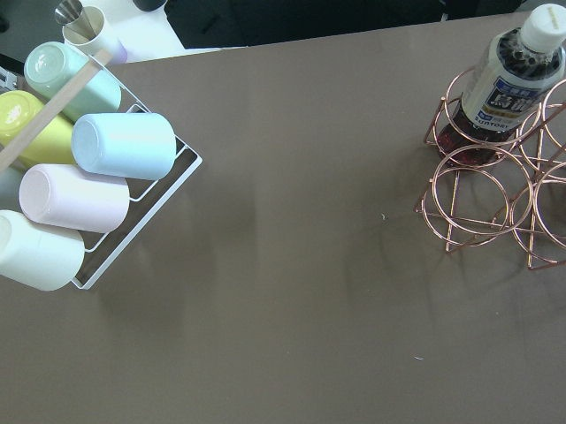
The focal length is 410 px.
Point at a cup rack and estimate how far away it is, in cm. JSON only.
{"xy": [469, 203], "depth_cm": 48.6}
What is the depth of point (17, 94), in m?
0.426
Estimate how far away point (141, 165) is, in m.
0.432
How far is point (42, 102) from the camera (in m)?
0.442
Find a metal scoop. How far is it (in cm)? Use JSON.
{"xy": [72, 17], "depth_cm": 64.3}
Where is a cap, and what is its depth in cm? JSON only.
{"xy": [543, 31], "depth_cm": 29.5}
